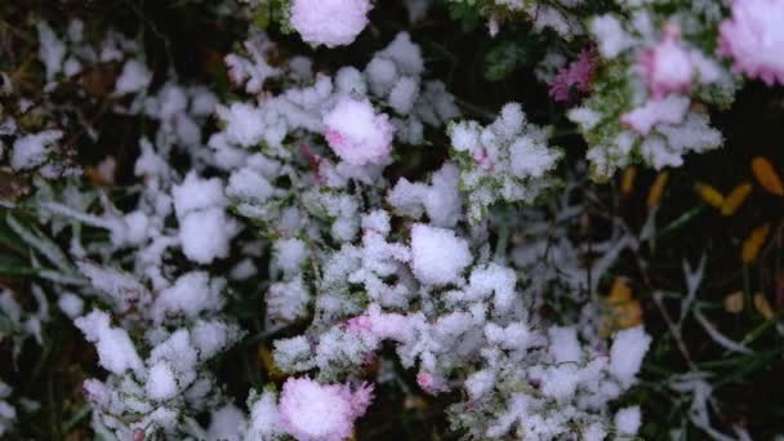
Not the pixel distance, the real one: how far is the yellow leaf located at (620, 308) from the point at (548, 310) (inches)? 1.6
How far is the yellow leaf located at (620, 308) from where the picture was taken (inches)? 25.8
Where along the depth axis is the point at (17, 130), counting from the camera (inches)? 24.1
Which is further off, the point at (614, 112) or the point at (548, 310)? point at (548, 310)
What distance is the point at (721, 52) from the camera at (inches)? 17.9
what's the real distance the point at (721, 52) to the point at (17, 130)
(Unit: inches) 13.9
